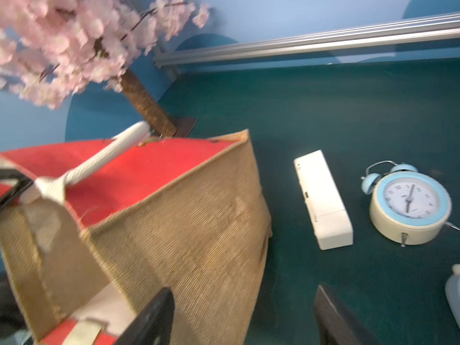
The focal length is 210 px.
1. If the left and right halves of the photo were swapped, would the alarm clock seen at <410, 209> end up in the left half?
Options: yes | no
yes
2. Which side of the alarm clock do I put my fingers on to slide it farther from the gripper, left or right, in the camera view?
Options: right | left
left
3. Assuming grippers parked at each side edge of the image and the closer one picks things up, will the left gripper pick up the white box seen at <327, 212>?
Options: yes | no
no
